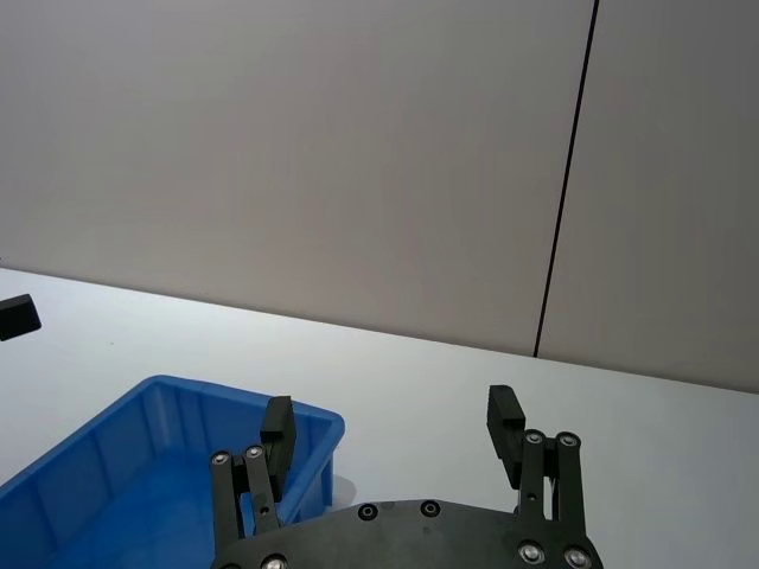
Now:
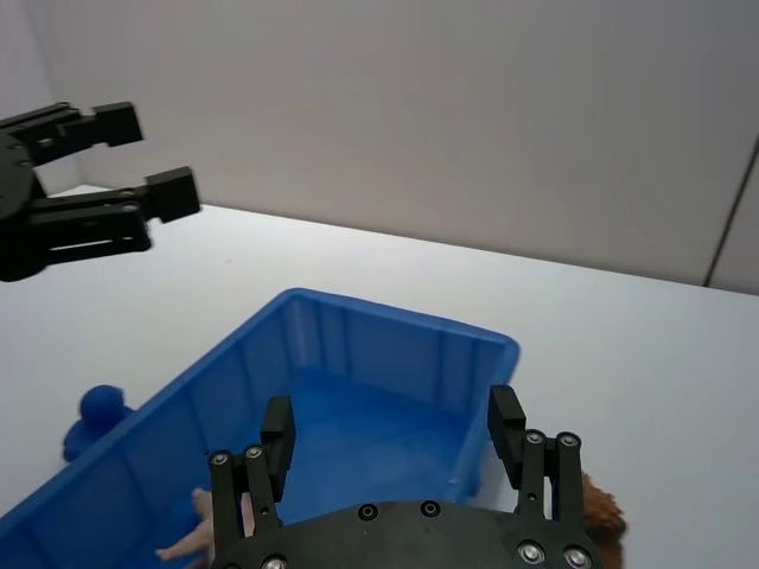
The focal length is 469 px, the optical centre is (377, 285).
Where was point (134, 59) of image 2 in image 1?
[23, 147]
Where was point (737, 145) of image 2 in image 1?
[539, 243]
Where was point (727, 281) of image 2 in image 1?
[550, 352]
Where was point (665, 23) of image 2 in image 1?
[476, 149]
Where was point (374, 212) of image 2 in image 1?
[257, 293]
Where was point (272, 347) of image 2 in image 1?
[131, 433]
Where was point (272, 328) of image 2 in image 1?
[131, 415]
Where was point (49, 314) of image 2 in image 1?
out of view
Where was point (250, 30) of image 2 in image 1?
[139, 130]
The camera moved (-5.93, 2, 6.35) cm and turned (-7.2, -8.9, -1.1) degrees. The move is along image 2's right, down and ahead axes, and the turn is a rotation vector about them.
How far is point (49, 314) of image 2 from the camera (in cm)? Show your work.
In image 1: out of view, so can't triangulate
Depth by eye: about 47.5 cm
